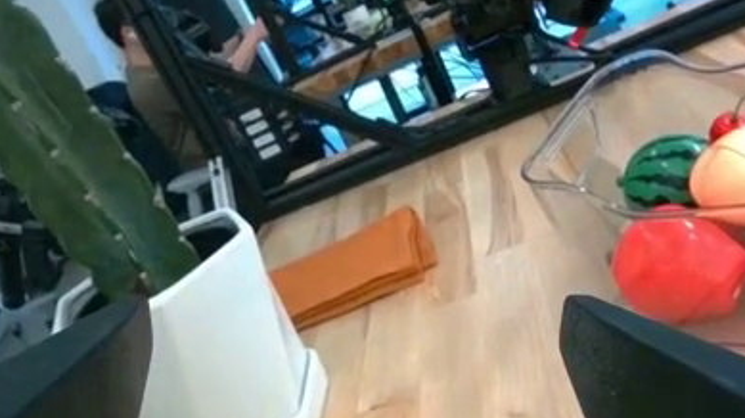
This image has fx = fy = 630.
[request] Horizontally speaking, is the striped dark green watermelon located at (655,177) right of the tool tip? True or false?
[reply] True.
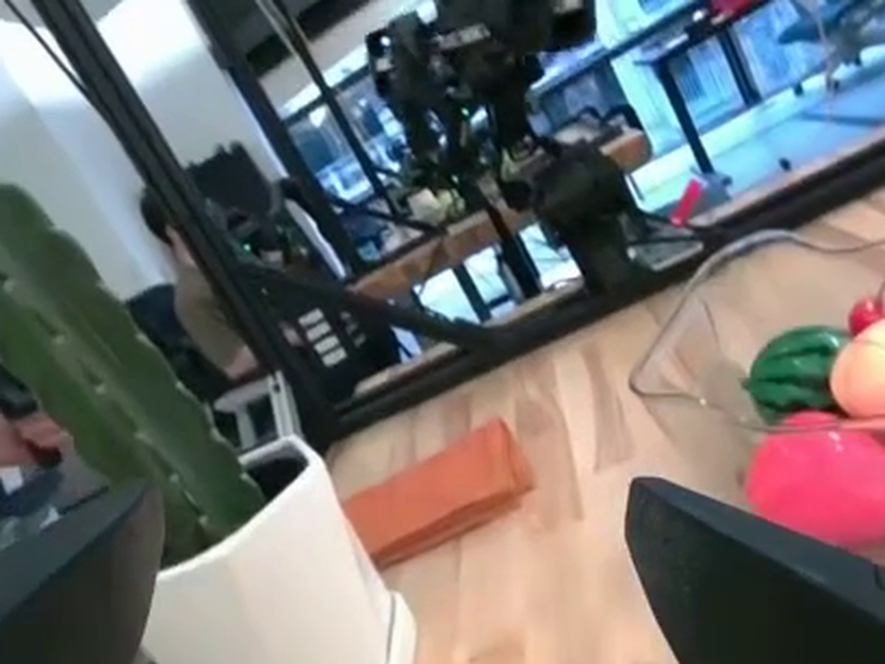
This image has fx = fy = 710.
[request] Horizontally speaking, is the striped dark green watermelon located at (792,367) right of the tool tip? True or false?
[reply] True.
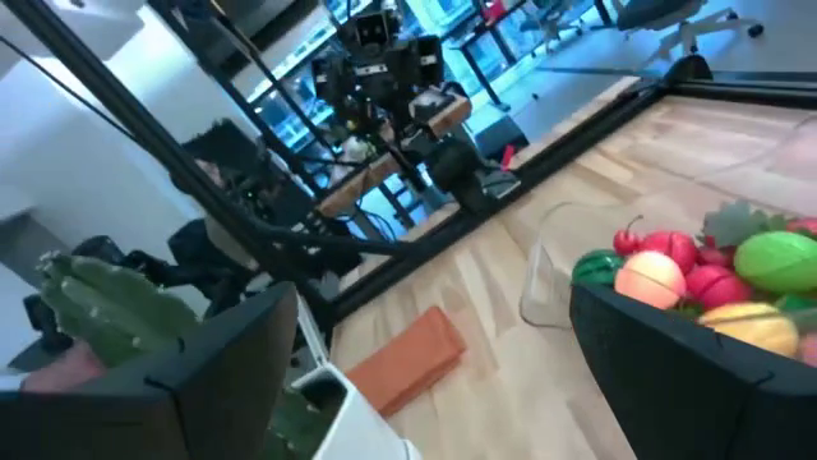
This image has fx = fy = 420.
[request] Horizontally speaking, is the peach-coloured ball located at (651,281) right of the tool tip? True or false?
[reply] True.
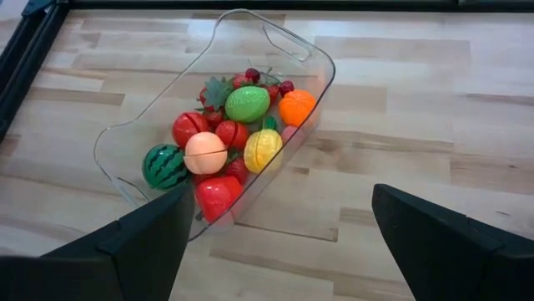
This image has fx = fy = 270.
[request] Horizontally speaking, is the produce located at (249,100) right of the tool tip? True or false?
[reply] False.
